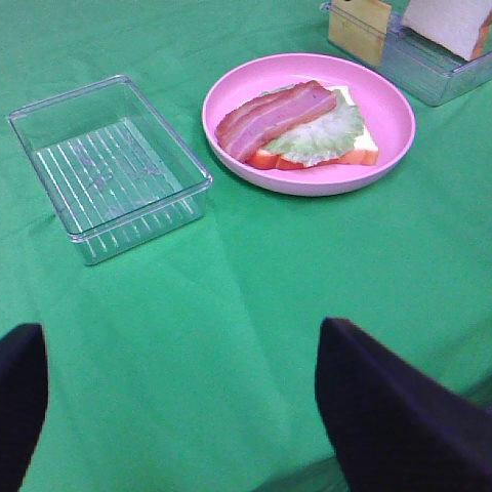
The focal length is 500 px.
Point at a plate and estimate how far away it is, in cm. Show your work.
Position in the image: (387, 113)
Endpoints: (203, 124), (414, 124)
Size in the image = 414 - 203 = 211 px
Physical size ~ 20.7 cm
Distance from the camera = focal length * physical size / size in the image = 500 * 20.7 / 211 = 49.1 cm
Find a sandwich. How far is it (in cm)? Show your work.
Position in the image: (302, 125)
Endpoints: (216, 130), (364, 121)
Size in the image = sqrt((364 - 216)**2 + (130 - 121)**2) = 148 px
Physical size ~ 14.8 cm
Distance from the camera = focal length * physical size / size in the image = 500 * 14.8 / 148 = 50.0 cm
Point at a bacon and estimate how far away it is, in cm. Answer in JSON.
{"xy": [257, 122], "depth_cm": 50.5}
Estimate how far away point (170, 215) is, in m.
0.446
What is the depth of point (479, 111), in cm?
55.3
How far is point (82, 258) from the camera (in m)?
0.444
